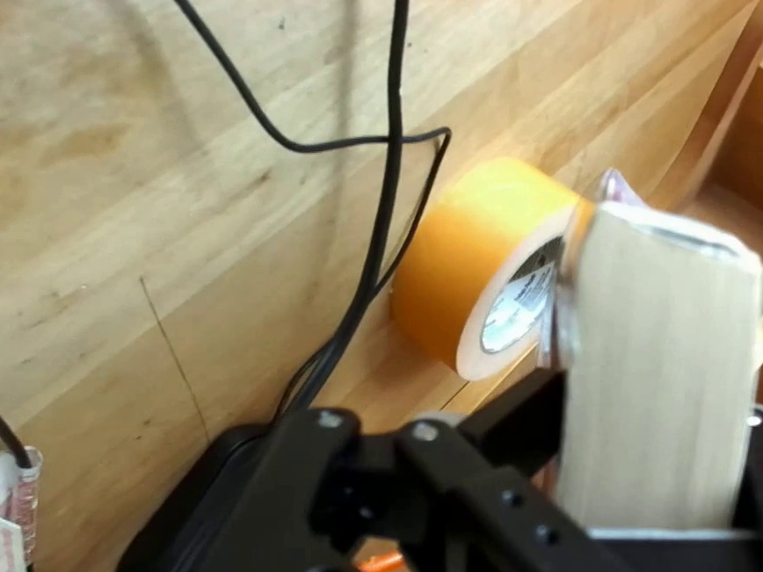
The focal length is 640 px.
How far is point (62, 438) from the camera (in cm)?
22.3
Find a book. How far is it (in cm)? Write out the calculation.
Location: (663, 351)
Edge pixels: (567, 361), (754, 383)
Size in pixels = sqrt((754 - 567)^2 + (383 - 361)^2) = 188 px
Real size ≈ 3.8 cm
Depth = focal length * real size / size in pixels = 640 * 3.8 / 188 = 12.9 cm
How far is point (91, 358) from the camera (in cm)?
21.2
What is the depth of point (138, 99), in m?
0.171
